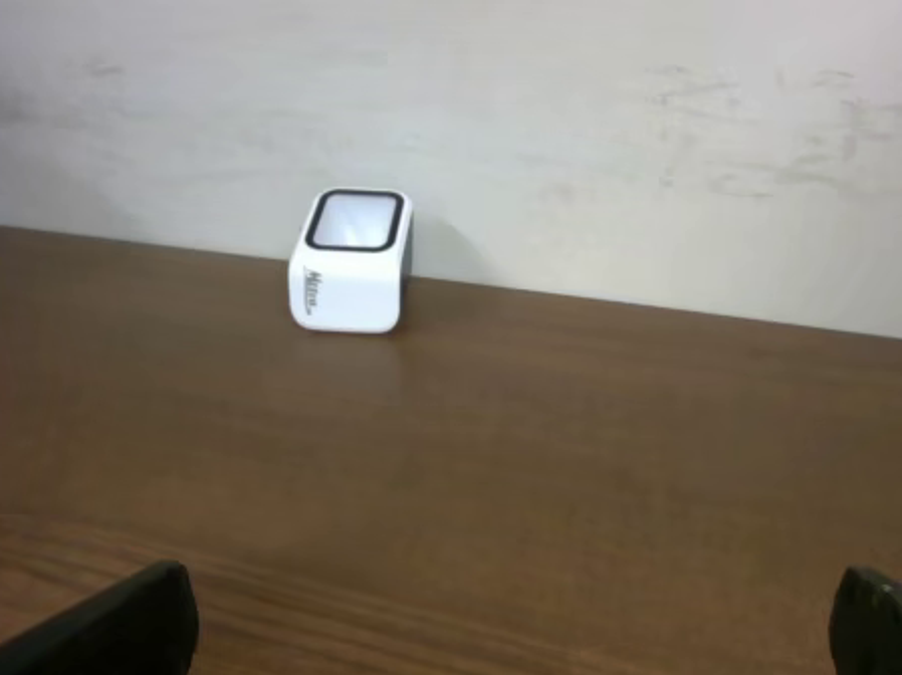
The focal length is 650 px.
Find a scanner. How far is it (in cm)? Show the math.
Pixel: (352, 256)
Opposite edges: (290, 257), (408, 264)
Apparent size = √((408 - 290)² + (264 - 257)²) = 118 px
Real size ≈ 9.5 cm
Distance from the camera = focal length · real size / apparent size = 650 · 9.5 / 118 = 52.3 cm
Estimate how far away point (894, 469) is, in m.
0.420
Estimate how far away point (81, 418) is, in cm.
42.1
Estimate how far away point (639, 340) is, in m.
0.559
